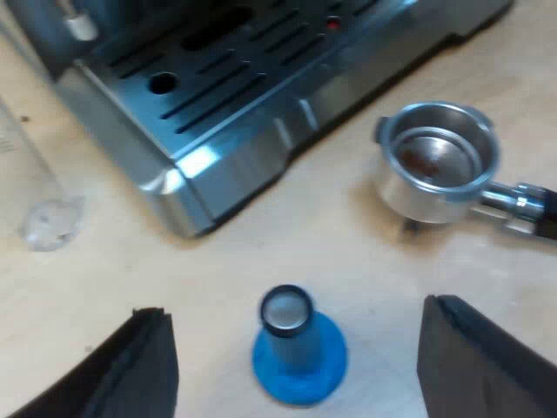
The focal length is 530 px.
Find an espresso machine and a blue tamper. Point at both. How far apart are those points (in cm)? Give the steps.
Espresso machine: at (235, 96), depth ≈ 31.3 cm
Blue tamper: at (298, 348), depth ≈ 22.9 cm
Gap across the image ≈ 13.4 cm
Depth gap = 31.3 - 22.9 = 8.4 cm
Straight-line distance = √(gap across the image² + depth gap²) = √(13.4² + 8.4²) = 15.8 cm
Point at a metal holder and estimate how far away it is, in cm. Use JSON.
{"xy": [436, 161], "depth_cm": 28.7}
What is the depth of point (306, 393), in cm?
25.8
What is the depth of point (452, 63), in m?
0.387
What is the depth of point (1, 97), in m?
0.421
